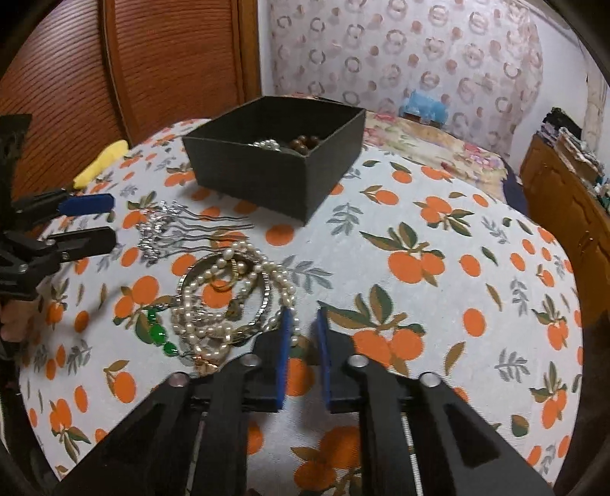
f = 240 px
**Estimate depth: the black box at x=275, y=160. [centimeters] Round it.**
14

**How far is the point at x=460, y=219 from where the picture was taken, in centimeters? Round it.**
18

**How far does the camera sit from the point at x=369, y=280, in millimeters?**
145

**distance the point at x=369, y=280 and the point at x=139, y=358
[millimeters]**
157

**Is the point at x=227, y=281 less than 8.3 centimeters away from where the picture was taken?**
No.

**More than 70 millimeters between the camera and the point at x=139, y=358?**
Yes.

